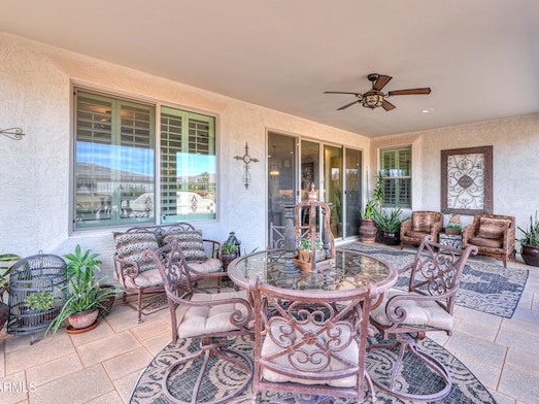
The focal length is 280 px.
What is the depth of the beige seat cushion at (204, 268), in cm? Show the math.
Edges: (188, 266), (221, 262)
Actual size ≈ 38.2 cm
Apparent size = sqrt((221 - 188)^2 + (266 - 262)^2) = 33 px
Distance = focal length * actual size / apparent size = 280 * 38.2 / 33 = 324.1 cm
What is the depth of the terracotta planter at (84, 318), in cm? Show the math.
Edges: (67, 321), (98, 313)
Actual size ≈ 28.1 cm
Apparent size = sqrt((98 - 67)^2 + (321 - 313)^2) = 32 px
Distance = focal length * actual size / apparent size = 280 * 28.1 / 32 = 245.9 cm
